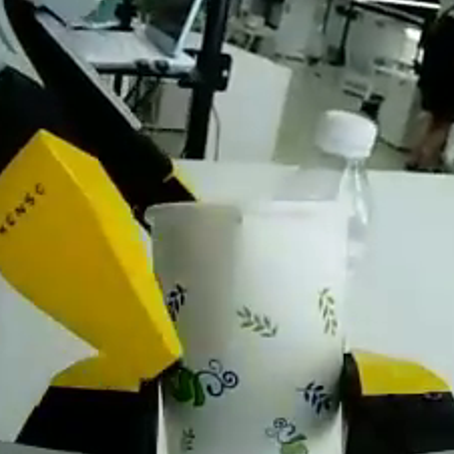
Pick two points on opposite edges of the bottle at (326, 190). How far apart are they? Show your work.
True span ≈ 5.1 cm
Endpoints: (282, 187), (368, 193)
Span in the image = √((368 − 282)² + (193 − 187)²) = 86 px
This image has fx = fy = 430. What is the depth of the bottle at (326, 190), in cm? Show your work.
Depth = focal length × true span / span in the image = 430 × 5.1 / 86 = 25.5 cm
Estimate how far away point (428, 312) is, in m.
0.368
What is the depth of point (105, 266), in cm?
6.8
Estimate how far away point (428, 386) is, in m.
0.081
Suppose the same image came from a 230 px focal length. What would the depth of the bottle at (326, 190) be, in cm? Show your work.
Depth = focal length × true span / span in the image = 230 × 5.1 / 86 = 13.6 cm
